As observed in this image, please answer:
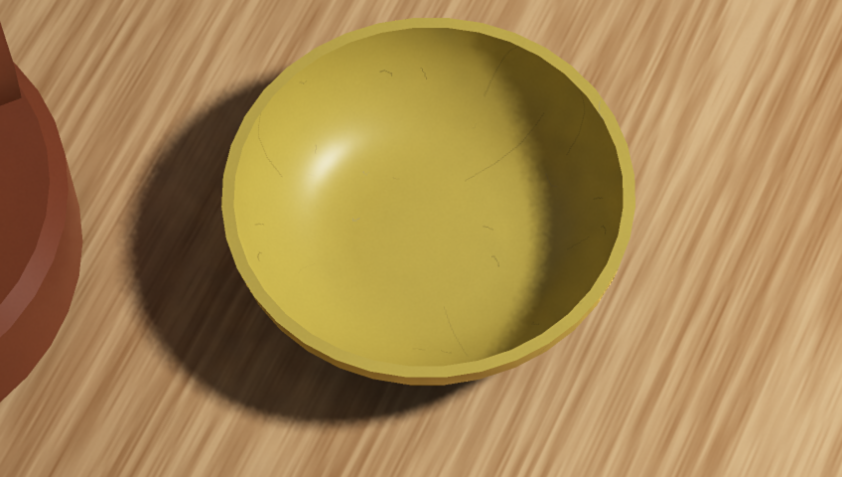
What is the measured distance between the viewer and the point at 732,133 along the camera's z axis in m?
0.71

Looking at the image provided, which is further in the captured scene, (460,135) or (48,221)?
(460,135)

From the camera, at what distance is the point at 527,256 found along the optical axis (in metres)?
0.69

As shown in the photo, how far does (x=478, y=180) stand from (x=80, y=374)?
11.3 cm

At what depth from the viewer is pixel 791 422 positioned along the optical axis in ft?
2.19

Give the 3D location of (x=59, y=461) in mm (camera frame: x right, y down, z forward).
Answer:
(-89, 55, 666)

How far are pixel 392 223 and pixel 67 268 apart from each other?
3.30 inches

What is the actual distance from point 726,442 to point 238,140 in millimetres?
142

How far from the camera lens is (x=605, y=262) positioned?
0.67 meters

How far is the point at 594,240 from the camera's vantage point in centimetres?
67.7

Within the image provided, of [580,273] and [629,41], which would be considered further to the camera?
[629,41]

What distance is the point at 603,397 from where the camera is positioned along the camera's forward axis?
2.203ft

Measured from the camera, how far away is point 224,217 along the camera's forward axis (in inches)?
26.21

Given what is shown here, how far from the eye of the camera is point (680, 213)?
696mm

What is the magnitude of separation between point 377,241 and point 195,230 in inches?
1.88

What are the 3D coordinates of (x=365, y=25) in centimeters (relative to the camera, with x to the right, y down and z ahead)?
(-1.5, -5.7, 72.6)

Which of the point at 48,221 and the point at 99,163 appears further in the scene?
the point at 99,163
